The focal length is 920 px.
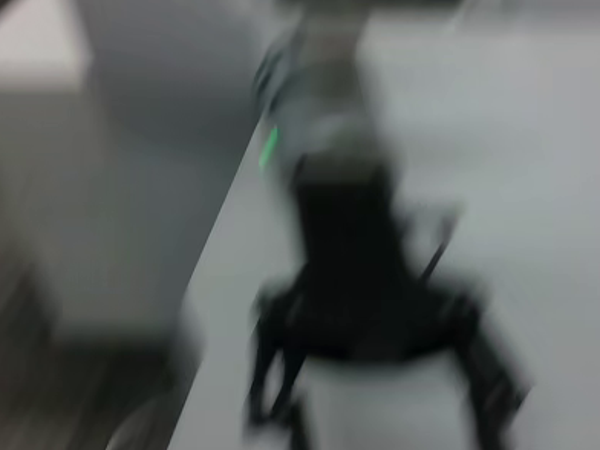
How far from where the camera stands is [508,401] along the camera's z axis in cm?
36.6

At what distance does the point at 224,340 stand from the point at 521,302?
160mm

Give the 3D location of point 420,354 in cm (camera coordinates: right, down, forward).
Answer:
(4.9, 5.3, 37.4)

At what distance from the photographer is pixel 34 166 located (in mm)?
1167

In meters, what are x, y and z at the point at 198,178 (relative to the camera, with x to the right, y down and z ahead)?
(-0.110, -0.050, 1.015)

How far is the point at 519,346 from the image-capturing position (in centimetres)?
46.3

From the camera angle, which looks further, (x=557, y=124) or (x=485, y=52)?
(x=485, y=52)

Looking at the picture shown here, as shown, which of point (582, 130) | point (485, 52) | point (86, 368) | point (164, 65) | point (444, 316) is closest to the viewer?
point (444, 316)

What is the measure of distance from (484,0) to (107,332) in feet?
2.855

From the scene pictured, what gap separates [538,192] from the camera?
57.3 cm

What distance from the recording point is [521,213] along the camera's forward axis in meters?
0.556

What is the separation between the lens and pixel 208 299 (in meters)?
0.522

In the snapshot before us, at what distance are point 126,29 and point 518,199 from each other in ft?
1.586

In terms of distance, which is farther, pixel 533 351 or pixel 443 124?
pixel 443 124

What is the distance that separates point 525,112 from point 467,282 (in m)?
0.199

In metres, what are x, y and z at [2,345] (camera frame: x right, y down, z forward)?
(-0.513, 0.209, 1.657)

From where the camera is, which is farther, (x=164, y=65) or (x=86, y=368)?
(x=86, y=368)

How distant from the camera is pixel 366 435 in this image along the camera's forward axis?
0.427 m

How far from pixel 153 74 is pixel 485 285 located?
52.7 cm

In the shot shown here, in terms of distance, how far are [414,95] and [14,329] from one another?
118.7cm

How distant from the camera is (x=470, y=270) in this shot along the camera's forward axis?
0.517 m

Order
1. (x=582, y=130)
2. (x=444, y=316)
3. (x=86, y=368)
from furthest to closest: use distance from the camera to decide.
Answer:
1. (x=86, y=368)
2. (x=582, y=130)
3. (x=444, y=316)

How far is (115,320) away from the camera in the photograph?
1392 mm
